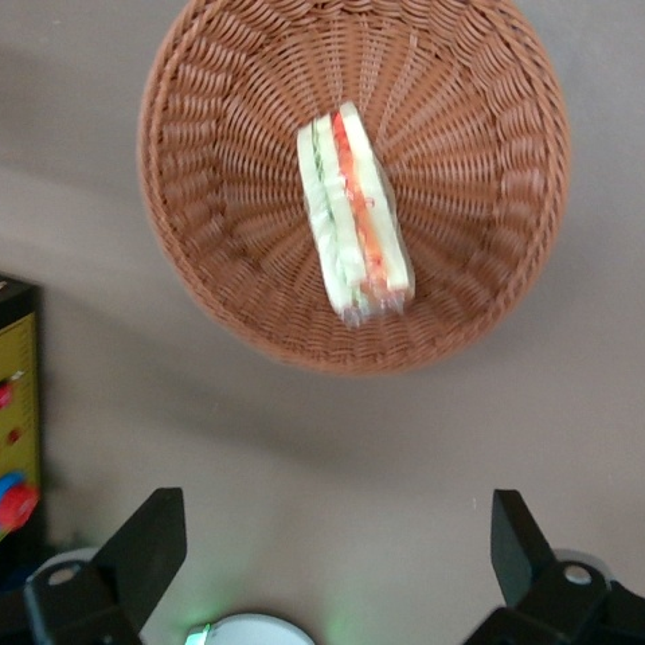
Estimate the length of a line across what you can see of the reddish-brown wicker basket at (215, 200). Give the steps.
True size ~ 29.2 cm
Opposite edges: (143, 187), (566, 187)
Size in the image = 566 - 143 = 423 px
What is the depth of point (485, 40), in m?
0.33
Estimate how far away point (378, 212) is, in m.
0.32
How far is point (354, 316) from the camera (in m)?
0.32
